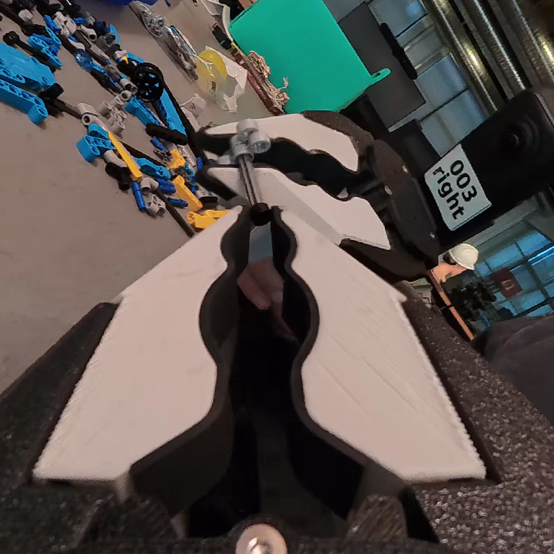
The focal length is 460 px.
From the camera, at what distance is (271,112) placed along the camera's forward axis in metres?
1.149

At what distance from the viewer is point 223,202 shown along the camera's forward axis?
429 millimetres

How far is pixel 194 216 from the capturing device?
37.0 cm

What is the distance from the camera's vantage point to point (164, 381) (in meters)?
0.078

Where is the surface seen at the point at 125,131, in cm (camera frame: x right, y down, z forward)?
(-12.3, -12.0, 36.3)

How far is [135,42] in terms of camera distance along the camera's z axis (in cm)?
50.9

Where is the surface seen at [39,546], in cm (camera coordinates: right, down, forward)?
(-2.9, 3.2, 5.7)

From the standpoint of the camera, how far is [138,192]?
0.315 m

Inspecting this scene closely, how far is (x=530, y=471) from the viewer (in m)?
0.067

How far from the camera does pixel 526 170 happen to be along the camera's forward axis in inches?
8.68

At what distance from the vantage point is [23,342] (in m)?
0.181

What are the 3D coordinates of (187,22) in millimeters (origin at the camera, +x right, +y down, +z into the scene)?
(-178, -499, 862)
